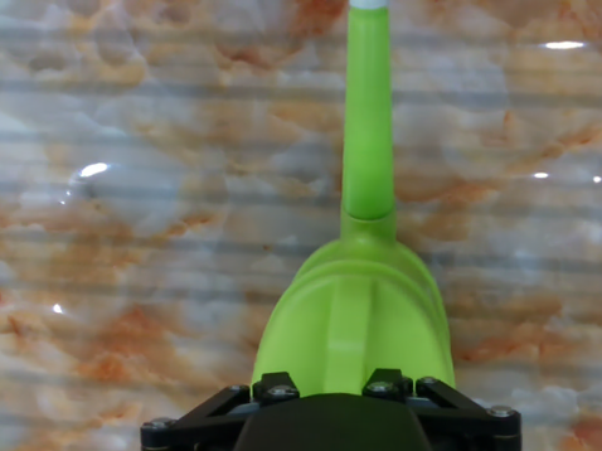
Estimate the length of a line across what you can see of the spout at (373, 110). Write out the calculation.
Physical size ≈ 2.6 cm
Opposite edges: (345, 110), (391, 110)
Apparent size = 391 − 345 = 46 px
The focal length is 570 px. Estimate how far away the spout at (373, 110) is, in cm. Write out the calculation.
Distance from the camera = focal length × physical size / apparent size = 570 × 2.6 / 46 = 32.2 cm
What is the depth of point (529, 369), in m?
0.437
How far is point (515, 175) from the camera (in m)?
0.421
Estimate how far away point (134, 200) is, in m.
0.456
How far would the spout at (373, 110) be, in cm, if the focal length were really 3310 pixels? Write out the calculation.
Distance from the camera = focal length × physical size / apparent size = 3310 × 2.6 / 46 = 187.1 cm
